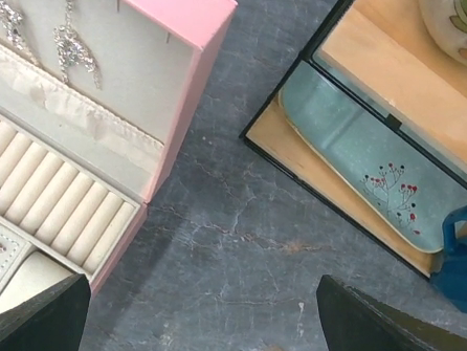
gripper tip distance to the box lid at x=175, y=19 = 9.4 cm.
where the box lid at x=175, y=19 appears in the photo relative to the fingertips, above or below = Above.
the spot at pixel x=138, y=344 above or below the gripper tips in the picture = Below.
